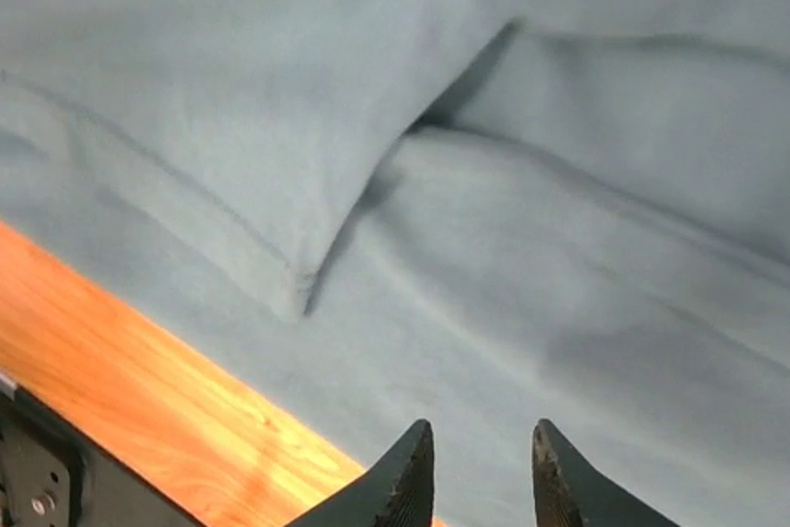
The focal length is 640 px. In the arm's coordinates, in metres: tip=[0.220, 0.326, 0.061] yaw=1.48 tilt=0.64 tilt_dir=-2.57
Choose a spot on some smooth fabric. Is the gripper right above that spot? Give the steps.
Smooth fabric: at (661, 206)
Where the gripper would land: (550, 369)
Offset right in the image ≈ 0.029 m
Offset up in the image ≈ 0.049 m
Image right, in the arm's axes = (cos(yaw), sin(yaw)) = (cos(1.48), sin(1.48)) = (0.091, 0.996)
Image up, in the arm's axes = (-sin(yaw), cos(yaw)) = (-0.996, 0.091)
Move = offset right × image right + offset up × image up = 0.029 × (0.091, 0.996) + 0.049 × (-0.996, 0.091) = (-0.046, 0.033) m
New position = tip + move = (0.220, 0.326) + (-0.046, 0.033) = (0.174, 0.359) m
Distance to move = √((-0.046)² + 0.033²) = 0.057 m
Lined up (within 0.02 m)? 0.057 ≥ 0.02, so no
